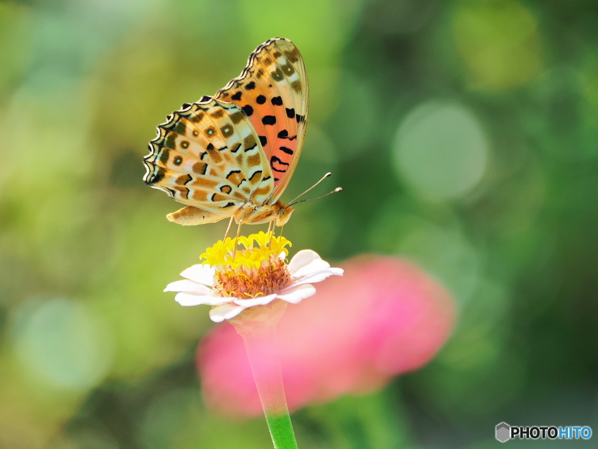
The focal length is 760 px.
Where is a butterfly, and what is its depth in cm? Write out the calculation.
Position in the image: (237, 144)
Endpoints: (176, 221), (301, 57)
Size in the image = √((301 - 176)² + (221 - 57)²) = 206 px
Physical size ≈ 4.7 cm
Depth = focal length · physical size / size in the image = 760 · 4.7 / 206 = 17.3 cm
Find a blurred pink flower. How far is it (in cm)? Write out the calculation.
Position in the image: (339, 337)
Endpoints: (202, 387), (449, 296)
Size in the image = √((449 - 202)² + (387 - 296)²) = 263 px
Physical size ≈ 6.6 cm
Depth = focal length · physical size / size in the image = 760 · 6.6 / 263 = 19.1 cm
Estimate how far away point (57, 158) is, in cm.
25.7
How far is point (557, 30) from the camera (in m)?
0.258
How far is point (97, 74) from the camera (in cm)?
26.1
